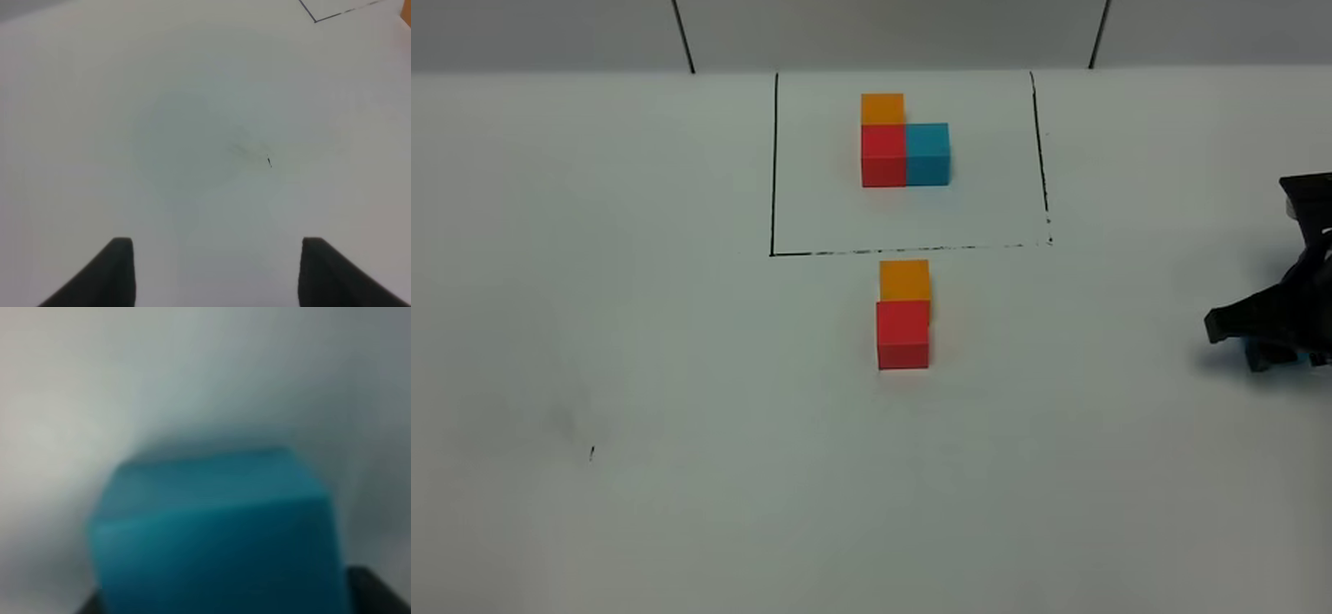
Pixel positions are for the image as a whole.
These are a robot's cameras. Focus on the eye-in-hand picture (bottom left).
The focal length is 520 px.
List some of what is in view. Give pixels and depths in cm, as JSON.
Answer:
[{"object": "small matte teal-blue cube", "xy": [218, 558], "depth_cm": 8.4}]

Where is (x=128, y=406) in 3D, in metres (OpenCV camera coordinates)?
(-0.015, -0.010, 0.102)

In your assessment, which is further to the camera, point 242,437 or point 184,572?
point 242,437

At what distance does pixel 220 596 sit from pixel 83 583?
0.038 m

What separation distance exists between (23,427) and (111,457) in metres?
0.017

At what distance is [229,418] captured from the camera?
105mm

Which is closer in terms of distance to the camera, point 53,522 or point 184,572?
point 184,572

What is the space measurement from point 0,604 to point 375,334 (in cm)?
9.3

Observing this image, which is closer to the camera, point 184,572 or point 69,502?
point 184,572

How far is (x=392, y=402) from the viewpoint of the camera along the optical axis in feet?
0.335

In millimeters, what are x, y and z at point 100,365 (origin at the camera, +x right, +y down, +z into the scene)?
(-20, -18, 100)

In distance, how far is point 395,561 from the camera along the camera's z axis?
10.9 centimetres

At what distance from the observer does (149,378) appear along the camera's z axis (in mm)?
102

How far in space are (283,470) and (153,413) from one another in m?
0.028

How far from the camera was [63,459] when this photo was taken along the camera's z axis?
0.340 feet

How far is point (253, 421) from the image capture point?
0.345 ft

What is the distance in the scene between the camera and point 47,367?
0.100m

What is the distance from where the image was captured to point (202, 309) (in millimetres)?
98
